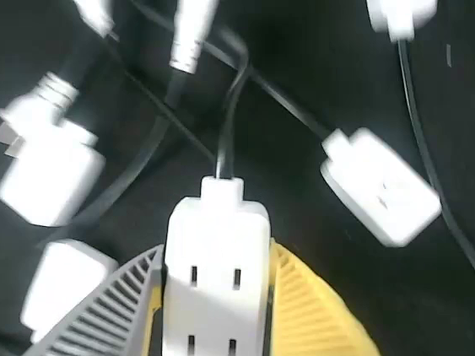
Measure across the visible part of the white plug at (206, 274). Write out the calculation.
True size ~ 3.1 cm
Edges: (168, 273), (267, 277)
Apparent size = sqrt((267 - 168)**2 + (277 - 273)**2) = 99 px
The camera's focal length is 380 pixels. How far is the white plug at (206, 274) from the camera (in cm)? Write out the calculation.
Depth = focal length * true size / apparent size = 380 * 3.1 / 99 = 11.9 cm
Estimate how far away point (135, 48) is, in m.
0.228
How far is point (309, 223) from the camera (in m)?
0.209
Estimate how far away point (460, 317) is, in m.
0.196
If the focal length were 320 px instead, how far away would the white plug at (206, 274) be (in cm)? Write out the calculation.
Depth = focal length * true size / apparent size = 320 * 3.1 / 99 = 10.0 cm
